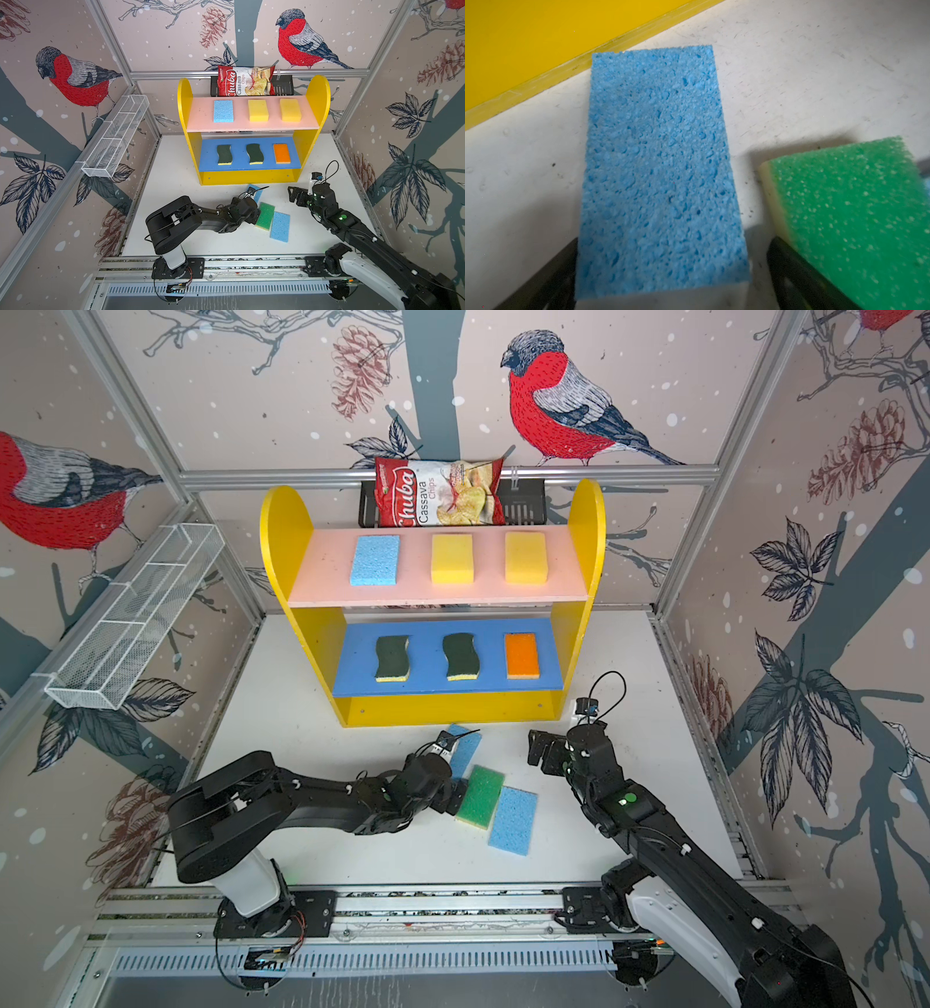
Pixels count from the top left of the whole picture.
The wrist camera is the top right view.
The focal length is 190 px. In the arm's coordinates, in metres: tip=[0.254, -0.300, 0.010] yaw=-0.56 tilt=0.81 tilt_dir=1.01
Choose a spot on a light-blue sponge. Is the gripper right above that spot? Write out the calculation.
Light-blue sponge: pixel (658, 163)
Spot straight below the gripper: (674, 247)
Gap right in the image ≈ -0.009 m
Gap up in the image ≈ 0.038 m
Image right, in the arm's axes = (cos(yaw), sin(yaw)) = (cos(-0.56), sin(-0.56)) = (0.847, -0.531)
Image up, in the arm's axes = (-sin(yaw), cos(yaw)) = (0.531, 0.847)
Move = gap right × image right + gap up × image up = -0.009 × (0.847, -0.531) + 0.038 × (0.531, 0.847) = (0.013, 0.037) m
New position = tip + move = (0.254, -0.300) + (0.013, 0.037) = (0.267, -0.263) m
Length of the move = √(0.013² + 0.037²) = 0.039 m
Lined up (within 0.02 m)? 0.039 ≥ 0.02, so no
